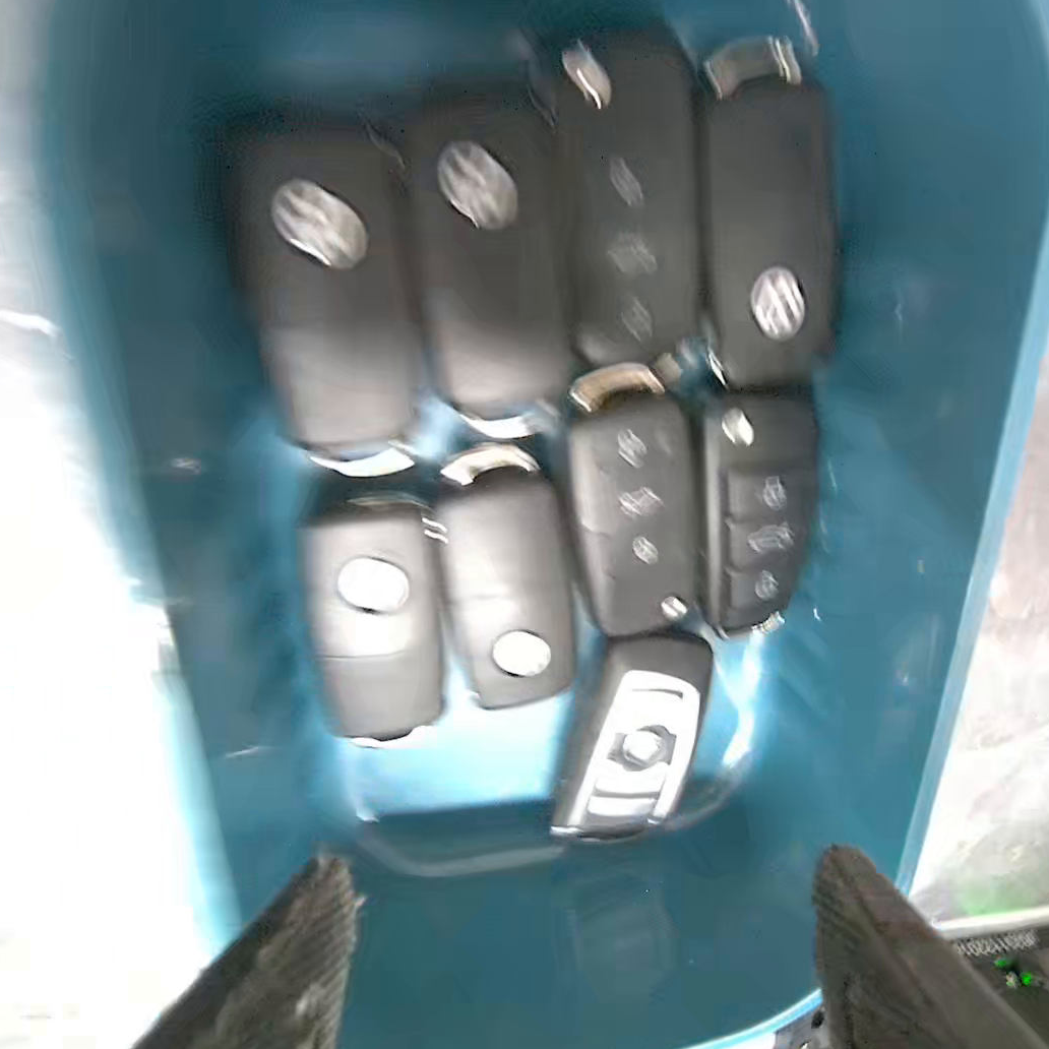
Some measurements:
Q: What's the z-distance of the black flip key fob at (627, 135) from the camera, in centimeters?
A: Its depth is about 14.5 centimeters.
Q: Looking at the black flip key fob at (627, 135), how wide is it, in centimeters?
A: About 2.9 centimeters.
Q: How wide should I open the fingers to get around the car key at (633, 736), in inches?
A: About 1.5 inches across.
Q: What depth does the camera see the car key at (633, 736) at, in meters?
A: It's 0.201 meters away.
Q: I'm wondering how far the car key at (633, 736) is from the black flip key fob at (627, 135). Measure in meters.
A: roughly 0.147 meters
